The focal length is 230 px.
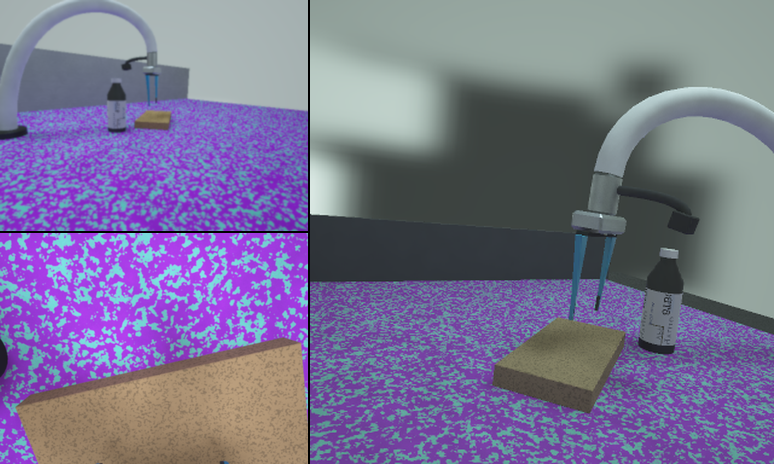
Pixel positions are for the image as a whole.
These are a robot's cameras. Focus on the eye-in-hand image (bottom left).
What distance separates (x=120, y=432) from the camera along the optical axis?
20.4cm

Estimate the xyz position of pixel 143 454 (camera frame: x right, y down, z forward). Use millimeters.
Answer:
(-10, 99, 209)

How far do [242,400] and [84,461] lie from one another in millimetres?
155

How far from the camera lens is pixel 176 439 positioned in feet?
0.68

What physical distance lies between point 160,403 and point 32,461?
0.525 feet

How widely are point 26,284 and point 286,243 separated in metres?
0.23

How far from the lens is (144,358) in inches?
8.54

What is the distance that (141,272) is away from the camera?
0.20 metres

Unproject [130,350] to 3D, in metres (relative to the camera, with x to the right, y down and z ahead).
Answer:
(-0.023, 0.002, 0.215)

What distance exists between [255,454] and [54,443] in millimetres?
186

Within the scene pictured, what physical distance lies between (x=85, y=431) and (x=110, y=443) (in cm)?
2.6

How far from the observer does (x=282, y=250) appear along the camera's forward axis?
197 millimetres

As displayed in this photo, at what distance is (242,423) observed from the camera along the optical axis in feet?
0.67

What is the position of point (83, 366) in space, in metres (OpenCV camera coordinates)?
(-0.068, 0.017, 0.218)

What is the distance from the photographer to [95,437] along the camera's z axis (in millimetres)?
204

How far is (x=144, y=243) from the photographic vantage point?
194 millimetres

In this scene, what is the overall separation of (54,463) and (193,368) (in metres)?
0.16

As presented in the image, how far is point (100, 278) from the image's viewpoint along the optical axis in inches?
7.87
